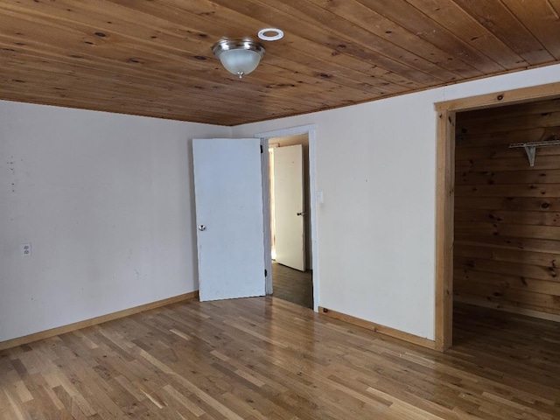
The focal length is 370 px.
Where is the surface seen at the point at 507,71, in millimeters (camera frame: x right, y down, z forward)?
(1565, -956, 2533)

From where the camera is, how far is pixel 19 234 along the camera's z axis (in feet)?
10.8

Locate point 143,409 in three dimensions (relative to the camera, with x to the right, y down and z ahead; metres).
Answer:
(-0.86, 1.26, 2.32)

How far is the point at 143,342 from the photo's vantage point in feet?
10.8

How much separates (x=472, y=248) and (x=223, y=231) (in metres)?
2.89

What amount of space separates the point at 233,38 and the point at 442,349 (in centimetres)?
278

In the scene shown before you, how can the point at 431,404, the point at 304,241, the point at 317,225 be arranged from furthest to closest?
the point at 304,241 > the point at 317,225 > the point at 431,404

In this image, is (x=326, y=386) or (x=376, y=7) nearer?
(x=376, y=7)

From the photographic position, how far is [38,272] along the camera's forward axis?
11.2 feet

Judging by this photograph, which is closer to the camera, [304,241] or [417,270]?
[417,270]

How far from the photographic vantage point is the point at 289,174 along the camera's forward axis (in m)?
5.77

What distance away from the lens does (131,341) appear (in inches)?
131

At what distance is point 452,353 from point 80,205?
11.9 feet

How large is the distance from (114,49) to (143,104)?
154cm

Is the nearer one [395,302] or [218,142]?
[395,302]

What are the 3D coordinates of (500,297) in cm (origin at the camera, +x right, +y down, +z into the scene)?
(238, 95, 396)

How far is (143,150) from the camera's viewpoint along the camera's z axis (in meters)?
4.08

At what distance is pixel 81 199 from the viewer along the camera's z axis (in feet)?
12.0

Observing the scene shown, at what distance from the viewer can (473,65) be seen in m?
2.38

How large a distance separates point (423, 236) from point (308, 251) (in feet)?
9.11

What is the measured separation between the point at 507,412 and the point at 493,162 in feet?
8.57

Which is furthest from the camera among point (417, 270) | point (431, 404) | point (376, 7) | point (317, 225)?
point (317, 225)

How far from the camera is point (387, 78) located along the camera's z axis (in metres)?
2.62
